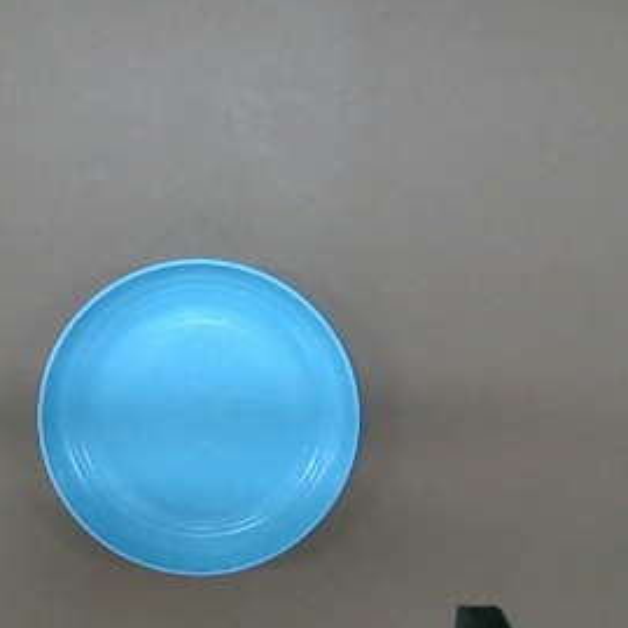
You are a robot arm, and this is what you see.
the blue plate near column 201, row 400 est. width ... 0.196m.
